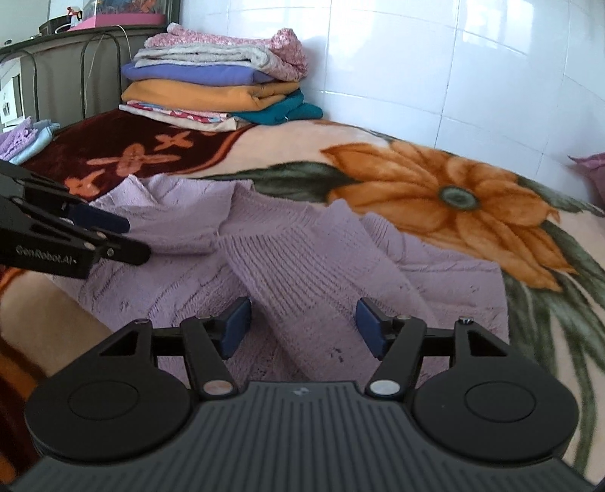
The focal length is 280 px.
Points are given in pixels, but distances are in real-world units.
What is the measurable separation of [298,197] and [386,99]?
47.1 centimetres

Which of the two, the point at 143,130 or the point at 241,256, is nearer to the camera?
the point at 241,256

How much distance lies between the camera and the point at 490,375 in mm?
53

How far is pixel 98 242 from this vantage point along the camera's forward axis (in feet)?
0.450

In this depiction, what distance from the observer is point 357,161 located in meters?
0.501

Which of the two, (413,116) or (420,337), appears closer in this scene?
(420,337)

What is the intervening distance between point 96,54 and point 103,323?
0.797m

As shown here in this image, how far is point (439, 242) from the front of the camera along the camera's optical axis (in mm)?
320

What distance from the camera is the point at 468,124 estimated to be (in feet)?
2.005

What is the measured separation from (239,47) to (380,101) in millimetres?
386

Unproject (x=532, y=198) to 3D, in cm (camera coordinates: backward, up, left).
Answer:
(-42.7, 7.9, -46.2)

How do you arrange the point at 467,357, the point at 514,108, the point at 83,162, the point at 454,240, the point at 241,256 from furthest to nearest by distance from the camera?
the point at 514,108 → the point at 83,162 → the point at 454,240 → the point at 241,256 → the point at 467,357

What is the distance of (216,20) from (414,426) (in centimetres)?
100.1

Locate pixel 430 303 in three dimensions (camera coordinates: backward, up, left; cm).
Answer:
(-19.4, -4.9, -9.6)

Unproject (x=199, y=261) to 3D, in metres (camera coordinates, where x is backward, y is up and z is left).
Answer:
(-0.176, -0.015, 0.067)

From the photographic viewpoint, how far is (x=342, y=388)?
56mm

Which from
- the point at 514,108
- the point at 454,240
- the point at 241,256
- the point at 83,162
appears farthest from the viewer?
the point at 514,108

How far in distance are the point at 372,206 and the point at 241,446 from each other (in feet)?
1.276

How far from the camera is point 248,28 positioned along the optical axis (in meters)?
0.663

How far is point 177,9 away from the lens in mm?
660

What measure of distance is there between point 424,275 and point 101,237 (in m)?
0.241

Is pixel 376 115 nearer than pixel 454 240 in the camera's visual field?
No

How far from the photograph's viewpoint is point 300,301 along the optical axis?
0.147 metres
